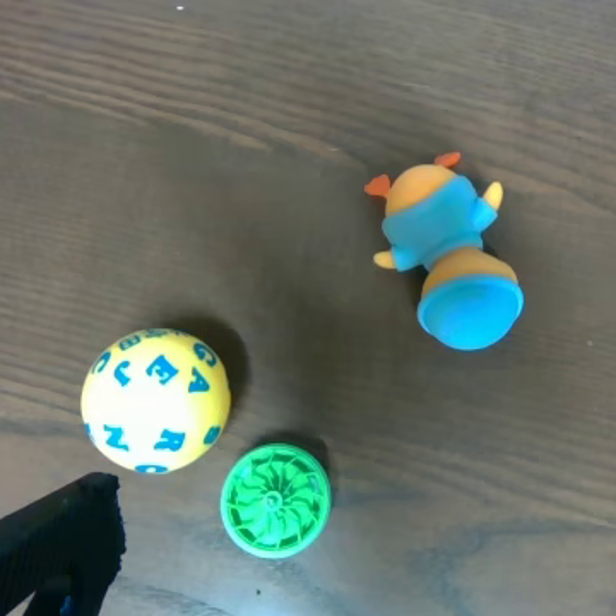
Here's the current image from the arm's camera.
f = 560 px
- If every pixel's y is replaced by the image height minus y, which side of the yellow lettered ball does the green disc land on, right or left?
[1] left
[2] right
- [2] right
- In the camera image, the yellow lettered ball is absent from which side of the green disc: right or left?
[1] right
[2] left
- [1] right
